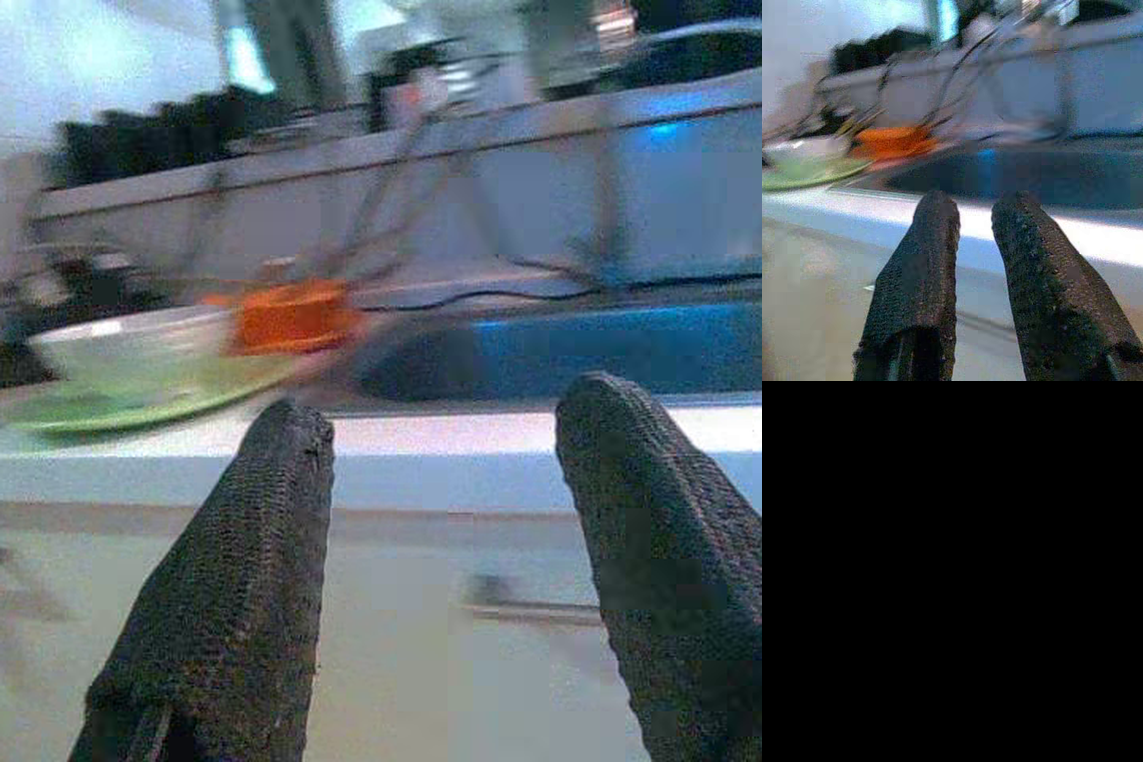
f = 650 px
> Give me the range from the camera to the point at (x=120, y=448). Answer in centimeters.
The point at (x=120, y=448) sits 43.6cm from the camera.
> Find the depth of the point at (x=652, y=704). Answer in centimeters.
By my estimate, the point at (x=652, y=704) is 6.9cm from the camera.
> I'd like to know how much farther the point at (x=486, y=601) is than the point at (x=688, y=624) from where the camera is. Answer in centimeters.
The depth offset of the point at (x=486, y=601) relative to the point at (x=688, y=624) is 29.4cm.
> need distance the point at (x=22, y=567) to the point at (x=120, y=448)
Answer in centimeters.
From the point at (x=22, y=567) to the point at (x=120, y=448) it is 15.3cm.
